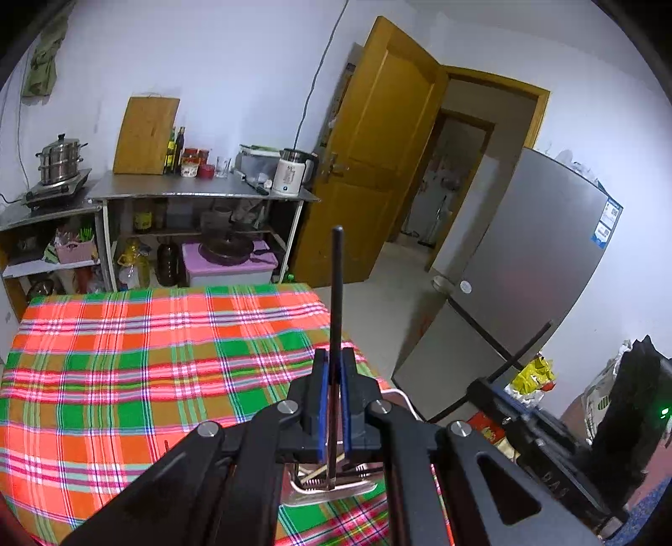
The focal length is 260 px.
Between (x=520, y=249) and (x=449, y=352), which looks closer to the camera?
(x=520, y=249)

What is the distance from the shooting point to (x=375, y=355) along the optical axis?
5.106 ft

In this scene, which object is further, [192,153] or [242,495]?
[192,153]

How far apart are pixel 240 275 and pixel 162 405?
1.076 m

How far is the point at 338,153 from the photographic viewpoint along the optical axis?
1334 millimetres

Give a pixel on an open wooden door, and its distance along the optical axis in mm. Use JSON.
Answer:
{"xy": [378, 160], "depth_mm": 1513}

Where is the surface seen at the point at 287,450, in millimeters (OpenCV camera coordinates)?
(-13, 48, 65)

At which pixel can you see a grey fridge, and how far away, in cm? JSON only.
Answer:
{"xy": [524, 269], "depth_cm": 79.0}

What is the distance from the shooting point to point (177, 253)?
1342mm

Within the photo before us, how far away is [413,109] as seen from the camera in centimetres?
136.5

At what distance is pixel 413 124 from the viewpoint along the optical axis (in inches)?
57.47

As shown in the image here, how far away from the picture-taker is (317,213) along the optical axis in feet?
4.960

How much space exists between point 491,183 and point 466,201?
0.371 meters

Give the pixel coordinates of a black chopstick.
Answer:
[336, 294]

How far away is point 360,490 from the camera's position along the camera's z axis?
0.276m

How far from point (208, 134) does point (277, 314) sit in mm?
1247

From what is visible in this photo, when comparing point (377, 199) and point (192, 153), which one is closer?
point (192, 153)

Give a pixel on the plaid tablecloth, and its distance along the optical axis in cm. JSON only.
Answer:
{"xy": [126, 361], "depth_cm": 31.1}

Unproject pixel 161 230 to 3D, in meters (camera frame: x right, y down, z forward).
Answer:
(-0.950, -0.324, 1.191)

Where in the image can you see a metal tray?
[336, 493]

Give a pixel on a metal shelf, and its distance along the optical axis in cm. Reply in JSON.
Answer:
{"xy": [202, 193], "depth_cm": 97.0}

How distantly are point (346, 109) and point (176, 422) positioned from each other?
149.5 centimetres

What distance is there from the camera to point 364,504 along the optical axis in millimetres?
264
